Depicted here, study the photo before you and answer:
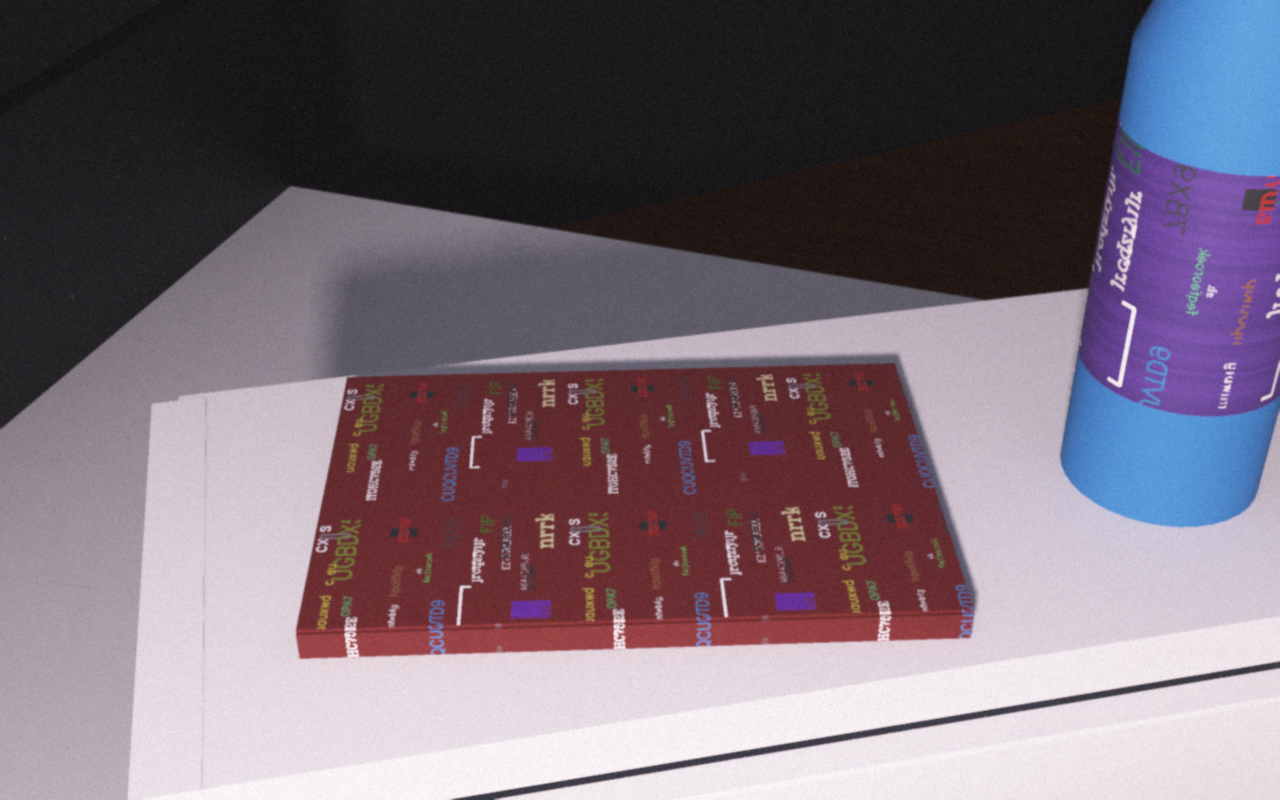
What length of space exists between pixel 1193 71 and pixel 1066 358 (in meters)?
0.163

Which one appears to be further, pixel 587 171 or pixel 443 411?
pixel 587 171

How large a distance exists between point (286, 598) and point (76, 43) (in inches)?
75.12

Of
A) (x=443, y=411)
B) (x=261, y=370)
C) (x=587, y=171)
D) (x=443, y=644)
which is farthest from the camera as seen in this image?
(x=587, y=171)

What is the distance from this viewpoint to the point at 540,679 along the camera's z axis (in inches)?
16.72

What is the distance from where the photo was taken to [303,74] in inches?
91.56

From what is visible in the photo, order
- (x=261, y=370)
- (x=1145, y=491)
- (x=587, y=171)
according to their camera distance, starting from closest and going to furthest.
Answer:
(x=1145, y=491) → (x=261, y=370) → (x=587, y=171)

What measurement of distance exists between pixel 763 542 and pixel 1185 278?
0.447ft

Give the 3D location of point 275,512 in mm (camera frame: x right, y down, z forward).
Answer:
(-110, 34, 485)

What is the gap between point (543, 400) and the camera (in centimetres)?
51.8

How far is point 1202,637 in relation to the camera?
1.450ft

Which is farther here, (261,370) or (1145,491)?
(261,370)

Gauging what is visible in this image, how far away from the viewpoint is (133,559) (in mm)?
921

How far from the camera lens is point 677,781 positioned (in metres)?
0.420

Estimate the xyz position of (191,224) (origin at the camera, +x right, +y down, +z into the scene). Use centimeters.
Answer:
(-33.4, -13.1, 119.4)

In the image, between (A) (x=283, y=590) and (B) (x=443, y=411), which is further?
(B) (x=443, y=411)

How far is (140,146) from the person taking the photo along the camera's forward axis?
3.663ft

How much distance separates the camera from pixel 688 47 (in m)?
2.594

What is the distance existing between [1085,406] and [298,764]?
0.249 meters

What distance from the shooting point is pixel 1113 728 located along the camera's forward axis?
1.433 ft

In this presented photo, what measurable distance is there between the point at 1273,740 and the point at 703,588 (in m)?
0.169

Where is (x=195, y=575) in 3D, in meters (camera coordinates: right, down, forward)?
(-0.127, 0.050, 0.460)

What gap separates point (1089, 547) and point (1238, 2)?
0.160 metres
